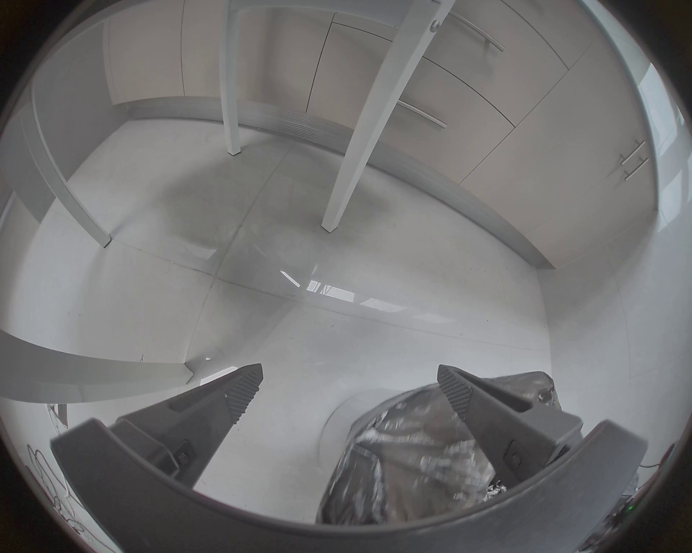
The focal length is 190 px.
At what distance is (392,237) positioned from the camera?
0.433 metres

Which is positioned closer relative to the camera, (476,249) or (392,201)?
(392,201)

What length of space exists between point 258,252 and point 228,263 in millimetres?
57

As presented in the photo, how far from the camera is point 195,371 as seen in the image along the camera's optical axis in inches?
8.33

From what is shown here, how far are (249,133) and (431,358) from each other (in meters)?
0.755

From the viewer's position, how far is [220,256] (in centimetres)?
28.8

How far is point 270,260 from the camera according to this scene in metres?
0.316

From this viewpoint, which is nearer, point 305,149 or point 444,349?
point 444,349

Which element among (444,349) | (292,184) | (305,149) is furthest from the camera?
(305,149)

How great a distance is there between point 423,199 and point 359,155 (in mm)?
411

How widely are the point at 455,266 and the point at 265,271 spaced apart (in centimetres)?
47.8

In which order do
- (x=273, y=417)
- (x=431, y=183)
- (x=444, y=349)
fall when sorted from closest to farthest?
(x=273, y=417), (x=444, y=349), (x=431, y=183)

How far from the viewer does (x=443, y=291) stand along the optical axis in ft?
1.393

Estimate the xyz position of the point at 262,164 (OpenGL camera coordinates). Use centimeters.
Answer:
(-20.5, 27.5, -39.4)

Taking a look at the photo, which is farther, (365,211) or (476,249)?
(476,249)

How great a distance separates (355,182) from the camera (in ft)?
0.892

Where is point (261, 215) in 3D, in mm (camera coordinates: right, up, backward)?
(-168, 122, -343)

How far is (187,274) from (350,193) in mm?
309

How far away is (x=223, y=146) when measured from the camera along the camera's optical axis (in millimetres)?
380

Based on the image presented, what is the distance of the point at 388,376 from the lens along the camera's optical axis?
306 millimetres

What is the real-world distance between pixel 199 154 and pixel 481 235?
0.946 metres

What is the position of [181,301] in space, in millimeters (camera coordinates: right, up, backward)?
(-265, -41, -239)

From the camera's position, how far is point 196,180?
0.321 meters
